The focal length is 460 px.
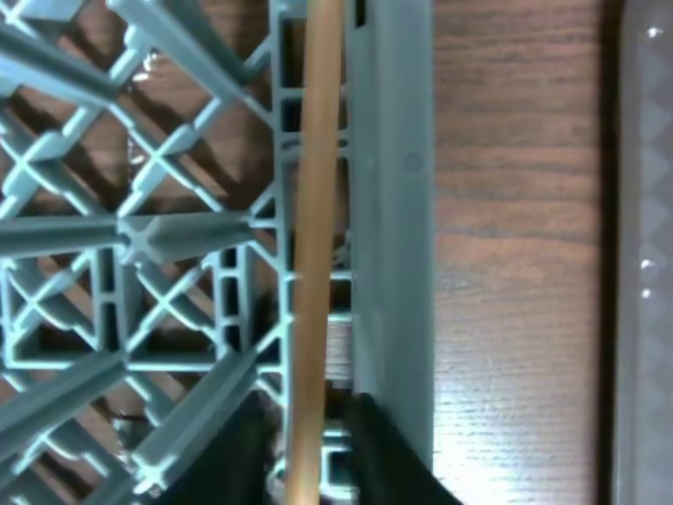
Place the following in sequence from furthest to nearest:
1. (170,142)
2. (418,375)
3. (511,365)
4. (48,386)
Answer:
1. (511,365)
2. (170,142)
3. (48,386)
4. (418,375)

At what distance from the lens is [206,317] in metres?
0.177

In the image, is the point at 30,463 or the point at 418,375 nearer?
the point at 418,375

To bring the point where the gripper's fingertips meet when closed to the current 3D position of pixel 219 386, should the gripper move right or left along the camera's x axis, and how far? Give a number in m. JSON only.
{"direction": "left", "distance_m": 0.031}

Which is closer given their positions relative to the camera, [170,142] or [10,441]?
[10,441]

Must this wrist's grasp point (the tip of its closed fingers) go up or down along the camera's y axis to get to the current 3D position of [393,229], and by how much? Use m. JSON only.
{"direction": "up", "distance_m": 0.038}

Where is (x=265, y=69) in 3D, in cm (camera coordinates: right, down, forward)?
(-2.6, -6.8, 16.8)

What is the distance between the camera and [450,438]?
0.187 m

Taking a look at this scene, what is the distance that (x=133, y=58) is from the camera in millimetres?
170

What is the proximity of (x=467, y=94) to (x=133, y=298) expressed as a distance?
0.152 meters

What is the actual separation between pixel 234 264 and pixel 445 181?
0.286 feet

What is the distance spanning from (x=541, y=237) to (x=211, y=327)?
13.2 cm

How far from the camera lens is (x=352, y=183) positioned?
15.5 centimetres

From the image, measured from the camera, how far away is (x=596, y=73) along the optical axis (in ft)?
0.563

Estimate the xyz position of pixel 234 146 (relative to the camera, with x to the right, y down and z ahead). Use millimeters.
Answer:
(-39, -41, 173)

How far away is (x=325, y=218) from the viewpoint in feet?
0.327

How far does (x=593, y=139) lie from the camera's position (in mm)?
174

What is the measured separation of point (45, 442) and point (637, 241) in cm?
25.1

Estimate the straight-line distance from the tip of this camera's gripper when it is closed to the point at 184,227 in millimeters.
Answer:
52

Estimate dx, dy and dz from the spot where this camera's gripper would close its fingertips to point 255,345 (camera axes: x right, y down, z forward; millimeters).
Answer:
(-25, 2, 80)

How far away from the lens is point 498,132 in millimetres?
176

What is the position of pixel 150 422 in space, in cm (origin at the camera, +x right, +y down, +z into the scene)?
(-8.0, 7.3, 19.0)

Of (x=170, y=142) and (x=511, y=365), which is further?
(x=511, y=365)

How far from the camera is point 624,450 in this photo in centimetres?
18.2

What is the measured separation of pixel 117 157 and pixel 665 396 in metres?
0.232

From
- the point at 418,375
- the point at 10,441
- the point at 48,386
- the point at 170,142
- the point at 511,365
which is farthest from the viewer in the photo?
the point at 511,365
